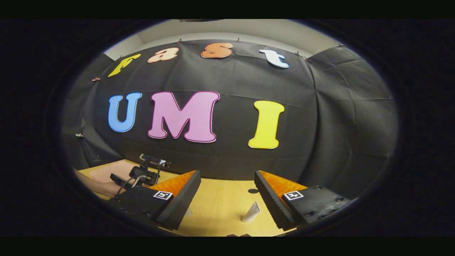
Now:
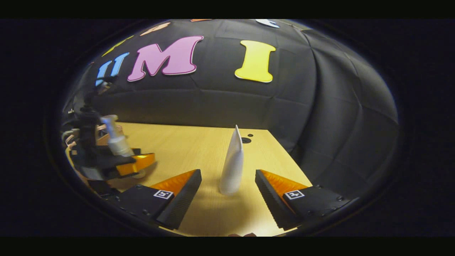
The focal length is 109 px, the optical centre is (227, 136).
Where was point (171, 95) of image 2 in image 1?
[193, 157]
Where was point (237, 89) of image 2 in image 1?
[249, 156]
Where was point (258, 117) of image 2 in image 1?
hidden
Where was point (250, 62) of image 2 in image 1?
[262, 130]
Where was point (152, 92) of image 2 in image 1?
[173, 151]
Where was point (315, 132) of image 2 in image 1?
[311, 176]
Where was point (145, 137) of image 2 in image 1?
hidden
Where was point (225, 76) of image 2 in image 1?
[241, 146]
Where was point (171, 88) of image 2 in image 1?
[192, 152]
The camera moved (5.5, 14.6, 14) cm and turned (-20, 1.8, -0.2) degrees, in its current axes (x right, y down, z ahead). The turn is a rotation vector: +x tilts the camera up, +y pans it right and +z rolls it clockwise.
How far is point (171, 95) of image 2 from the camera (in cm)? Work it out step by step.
In image 1: (193, 157)
Lens distortion: too large to triangulate
Estimated depth ≈ 39.9 cm
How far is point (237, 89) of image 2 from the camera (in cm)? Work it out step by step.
In image 1: (249, 156)
Lens distortion: too large to triangulate
Estimated depth ≈ 40.5 cm
